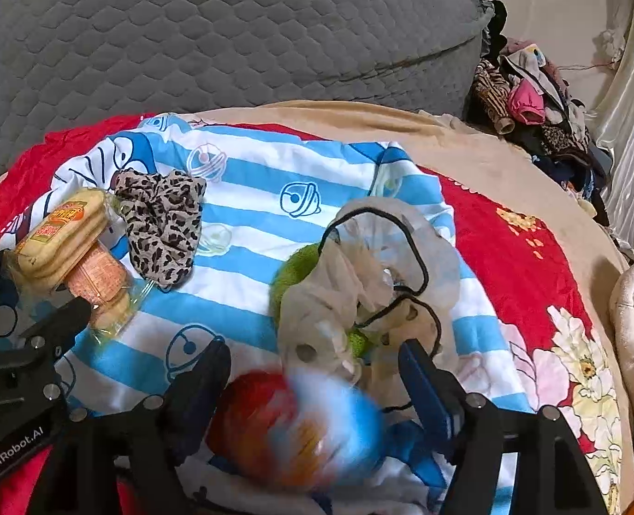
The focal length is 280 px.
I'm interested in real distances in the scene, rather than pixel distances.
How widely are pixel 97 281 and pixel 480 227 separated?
35.9 centimetres

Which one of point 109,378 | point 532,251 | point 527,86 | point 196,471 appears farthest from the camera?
point 527,86

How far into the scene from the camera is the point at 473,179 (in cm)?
43.4

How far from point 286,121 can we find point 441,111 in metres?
0.715

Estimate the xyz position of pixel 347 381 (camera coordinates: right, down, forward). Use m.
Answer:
(0.013, 0.053, 0.113)

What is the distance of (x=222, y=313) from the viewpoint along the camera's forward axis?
0.158 m

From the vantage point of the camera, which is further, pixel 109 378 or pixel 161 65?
pixel 161 65

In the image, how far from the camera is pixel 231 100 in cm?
48.3

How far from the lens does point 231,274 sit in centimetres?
17.9

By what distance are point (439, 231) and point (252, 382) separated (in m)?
0.141

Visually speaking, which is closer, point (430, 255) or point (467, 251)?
point (430, 255)

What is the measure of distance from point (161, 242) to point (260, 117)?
342 mm

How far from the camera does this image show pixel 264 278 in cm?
18.2

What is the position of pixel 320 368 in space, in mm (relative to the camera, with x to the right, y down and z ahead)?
(2, 46, 111)

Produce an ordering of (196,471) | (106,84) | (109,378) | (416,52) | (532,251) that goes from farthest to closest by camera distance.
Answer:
(416,52) > (106,84) > (532,251) > (109,378) > (196,471)

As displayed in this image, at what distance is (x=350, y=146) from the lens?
0.225 m

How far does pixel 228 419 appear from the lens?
0.090m

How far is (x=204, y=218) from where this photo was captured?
0.212m

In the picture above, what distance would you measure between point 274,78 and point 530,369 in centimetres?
62.4

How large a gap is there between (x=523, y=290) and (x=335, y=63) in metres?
0.601

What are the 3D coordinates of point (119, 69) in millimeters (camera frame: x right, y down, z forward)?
(-339, -329, 315)

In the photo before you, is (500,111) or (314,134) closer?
(314,134)

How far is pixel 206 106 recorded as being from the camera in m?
0.463
